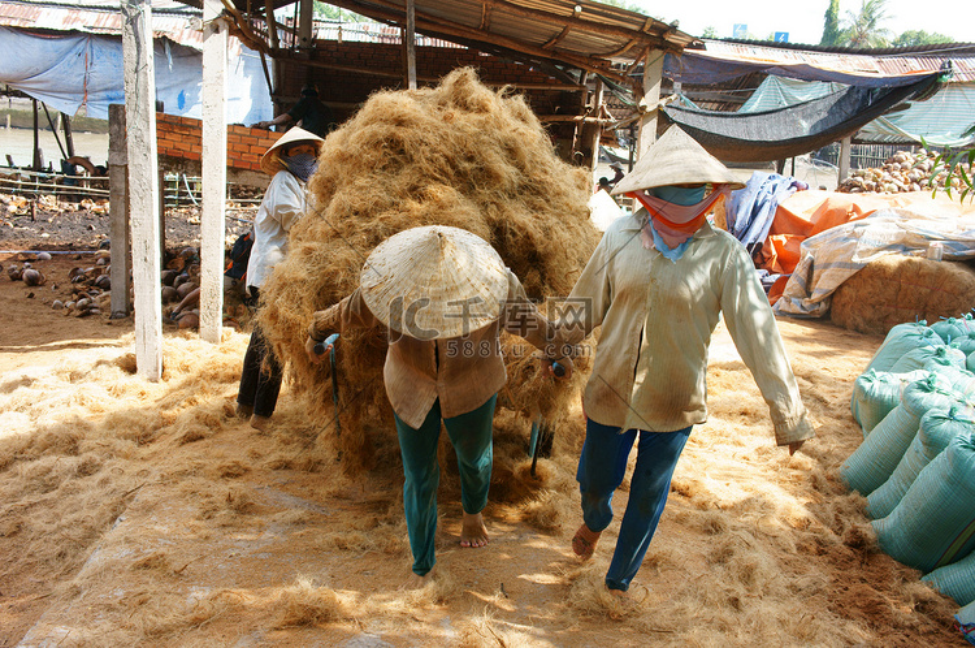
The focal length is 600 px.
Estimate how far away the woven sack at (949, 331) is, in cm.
459.0
